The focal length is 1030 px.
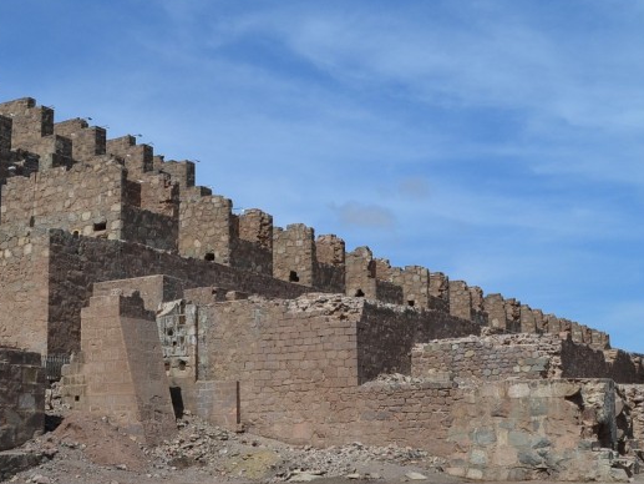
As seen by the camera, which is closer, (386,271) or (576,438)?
(576,438)

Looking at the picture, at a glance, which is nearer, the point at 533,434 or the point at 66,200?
the point at 533,434

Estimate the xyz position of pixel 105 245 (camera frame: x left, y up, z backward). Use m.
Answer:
(4.46, -0.07, -21.09)

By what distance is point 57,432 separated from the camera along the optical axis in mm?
15627

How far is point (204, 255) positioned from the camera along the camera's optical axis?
2581 centimetres

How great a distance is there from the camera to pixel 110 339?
57.7 ft

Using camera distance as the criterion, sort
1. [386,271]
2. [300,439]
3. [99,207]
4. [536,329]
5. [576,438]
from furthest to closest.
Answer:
[536,329]
[386,271]
[99,207]
[300,439]
[576,438]

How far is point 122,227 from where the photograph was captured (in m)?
22.3

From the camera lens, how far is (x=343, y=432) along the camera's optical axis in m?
18.0

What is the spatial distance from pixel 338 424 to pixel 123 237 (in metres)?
7.03

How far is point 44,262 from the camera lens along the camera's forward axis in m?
19.7

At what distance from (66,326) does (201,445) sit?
169 inches

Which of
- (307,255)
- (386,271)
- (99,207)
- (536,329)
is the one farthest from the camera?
(536,329)

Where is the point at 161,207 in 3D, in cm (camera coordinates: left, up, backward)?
(382, 81, -2447)

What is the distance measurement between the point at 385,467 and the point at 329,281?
13757 mm

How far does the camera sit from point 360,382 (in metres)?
18.2

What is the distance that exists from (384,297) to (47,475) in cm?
1911

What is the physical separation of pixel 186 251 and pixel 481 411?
38.3ft

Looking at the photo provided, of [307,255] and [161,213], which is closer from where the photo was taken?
[161,213]

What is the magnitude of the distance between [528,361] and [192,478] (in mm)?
6651

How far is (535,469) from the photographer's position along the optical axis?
15359 millimetres

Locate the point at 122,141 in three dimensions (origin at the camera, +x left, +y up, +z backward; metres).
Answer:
(7.64, 3.84, -39.44)

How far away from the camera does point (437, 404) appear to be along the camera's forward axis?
17.1 meters
